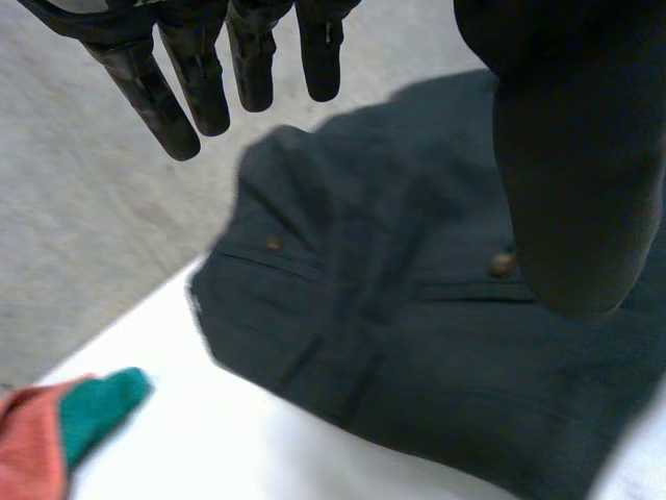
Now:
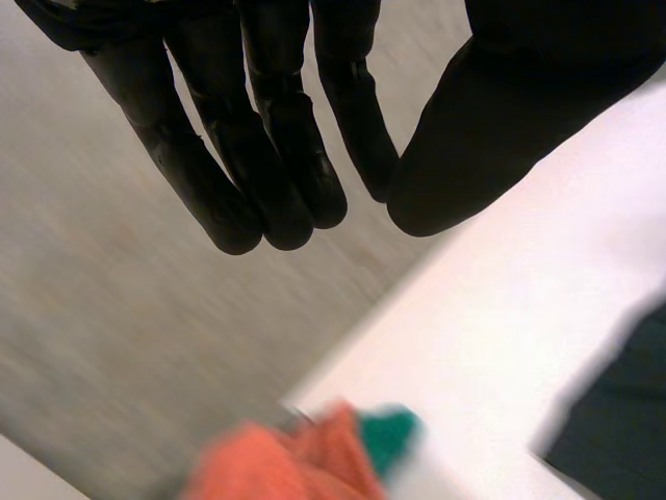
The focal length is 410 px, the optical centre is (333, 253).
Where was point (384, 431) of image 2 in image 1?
[94, 396]
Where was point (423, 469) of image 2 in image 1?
[130, 436]
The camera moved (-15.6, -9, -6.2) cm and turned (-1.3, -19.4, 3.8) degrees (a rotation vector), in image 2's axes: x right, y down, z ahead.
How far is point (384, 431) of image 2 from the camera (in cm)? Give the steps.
Same point in image 1: (94, 396)
Lens distortion: small
Without the rotation = (94, 396) rotated by (1.3, 19.4, -3.8) degrees = (263, 379)
Shift in x = 263 − 384 = -121 px
Pixels from centre = 263 − 333 = -70 px
Depth = (focal length × move right − pixels from centre × move ahead) ÷ shift = (410 × (-15.6) − (-70) × (-6.2)) ÷ (-121) = (-6396 − 434) ÷ (-121) = -6830 ÷ (-121) = 56.4 cm
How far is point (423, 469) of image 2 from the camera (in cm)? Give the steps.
Same point in image 1: (130, 436)
Lens distortion: small
Without the rotation = (130, 436) rotated by (1.3, 19.4, -3.8) degrees = (295, 416)
Shift in x = 295 − 423 = -128 px
Pixels from centre = 295 − 333 = -38 px
Depth = (focal length × move right − pixels from centre × move ahead) ÷ shift = (410 × (-15.6) − (-38) × (-6.2)) ÷ (-128) = (-6396 − 235.6) ÷ (-128) = -6631.6 ÷ (-128) = 51.8 cm
